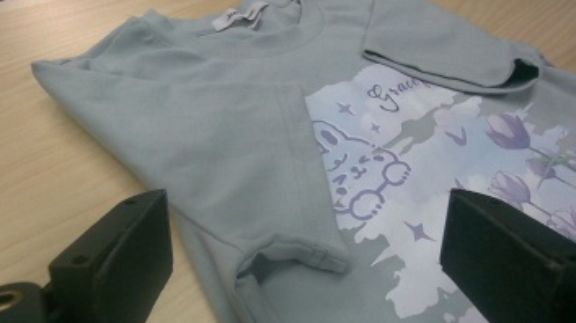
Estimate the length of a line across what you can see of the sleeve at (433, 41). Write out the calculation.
Real size ~ 13.7 cm
Edge pixels: (373, 18), (534, 81)
Size in pixels = sqrt((534 - 373)**2 + (81 - 18)**2) = 173 px
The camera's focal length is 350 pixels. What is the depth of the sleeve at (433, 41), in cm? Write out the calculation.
Depth = focal length * real size / size in pixels = 350 * 13.7 / 173 = 27.7 cm
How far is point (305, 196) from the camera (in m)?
0.189
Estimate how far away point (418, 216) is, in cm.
19.1
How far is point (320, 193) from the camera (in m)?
0.191
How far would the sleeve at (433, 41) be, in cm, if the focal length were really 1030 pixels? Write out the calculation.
Depth = focal length * real size / size in pixels = 1030 * 13.7 / 173 = 81.6 cm
